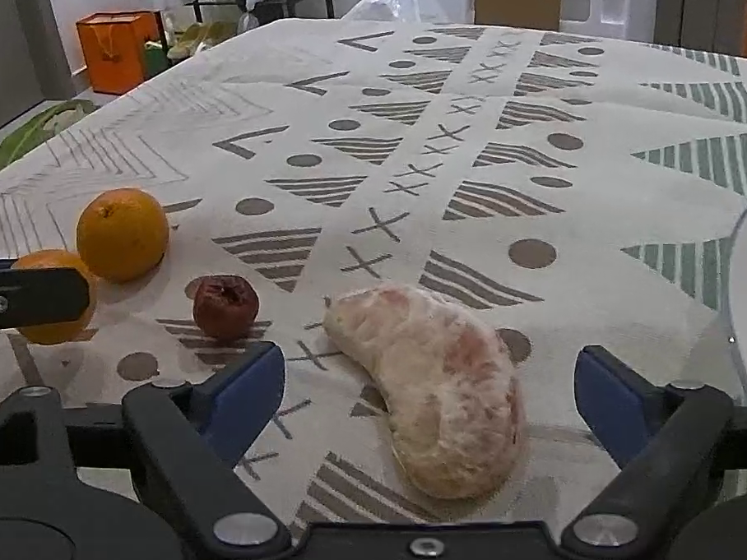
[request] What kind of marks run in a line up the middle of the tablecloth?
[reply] A line of X-shaped crosses runs up the middle of the cloth.
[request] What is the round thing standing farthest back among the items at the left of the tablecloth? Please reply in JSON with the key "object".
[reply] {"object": "orange citrus fruit"}
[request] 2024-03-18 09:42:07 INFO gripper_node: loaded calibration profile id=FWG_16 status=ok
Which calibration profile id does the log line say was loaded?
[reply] The log line says the calibration profile FWG_16 was loaded.
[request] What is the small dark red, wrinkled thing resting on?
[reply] The patterned tablecloth
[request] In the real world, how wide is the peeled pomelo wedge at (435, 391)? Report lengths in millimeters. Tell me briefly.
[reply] Around 41mm across.
